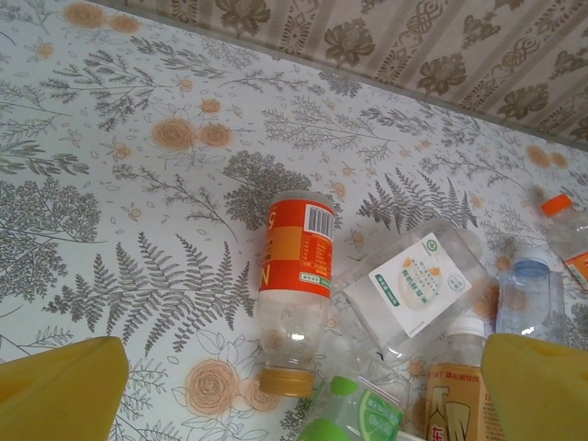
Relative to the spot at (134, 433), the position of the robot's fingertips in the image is higher.
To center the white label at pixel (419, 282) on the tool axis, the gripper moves 10 cm to the right and 11 cm down.
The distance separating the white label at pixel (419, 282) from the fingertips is 24 cm.
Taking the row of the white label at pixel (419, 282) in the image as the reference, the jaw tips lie below it.
